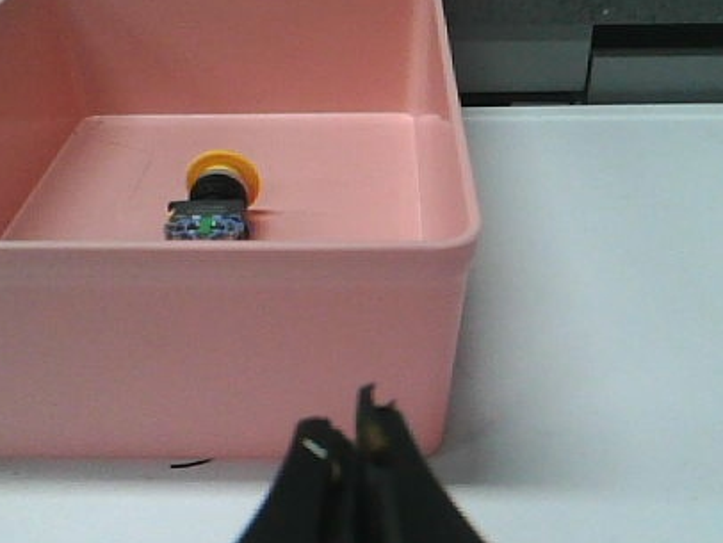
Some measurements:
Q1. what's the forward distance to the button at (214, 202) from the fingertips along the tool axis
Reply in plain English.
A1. In the gripper's forward direction, the gap from the tips to the button at (214, 202) measures 302 mm.

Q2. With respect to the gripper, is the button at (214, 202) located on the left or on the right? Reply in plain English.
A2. To line up with the button at (214, 202), the gripper must shift left.

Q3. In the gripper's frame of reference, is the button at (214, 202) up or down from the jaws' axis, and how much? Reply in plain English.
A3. In the tool frame, the vertical correction needed to align with the button at (214, 202) is 58 mm down.

